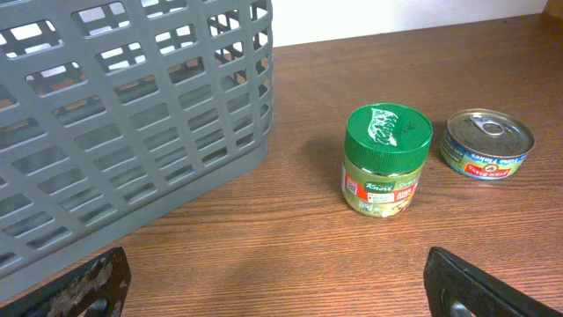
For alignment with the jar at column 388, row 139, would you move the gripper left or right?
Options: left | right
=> right
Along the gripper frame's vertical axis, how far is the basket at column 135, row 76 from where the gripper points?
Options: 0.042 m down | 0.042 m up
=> 0.042 m up
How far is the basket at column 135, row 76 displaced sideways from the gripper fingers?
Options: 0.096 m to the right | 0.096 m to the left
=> 0.096 m to the left
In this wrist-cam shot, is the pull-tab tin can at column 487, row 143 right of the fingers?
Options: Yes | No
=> Yes
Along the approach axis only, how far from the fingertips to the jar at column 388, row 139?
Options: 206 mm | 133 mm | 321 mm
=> 133 mm
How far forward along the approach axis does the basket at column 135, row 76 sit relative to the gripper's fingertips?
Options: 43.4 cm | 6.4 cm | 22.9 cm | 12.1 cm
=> 12.1 cm
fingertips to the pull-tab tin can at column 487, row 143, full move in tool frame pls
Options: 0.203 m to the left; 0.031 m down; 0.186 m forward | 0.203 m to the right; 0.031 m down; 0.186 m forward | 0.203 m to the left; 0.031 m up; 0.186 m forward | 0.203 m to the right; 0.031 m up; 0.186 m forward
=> 0.203 m to the right; 0.031 m down; 0.186 m forward
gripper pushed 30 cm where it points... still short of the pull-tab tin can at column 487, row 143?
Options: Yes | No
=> No
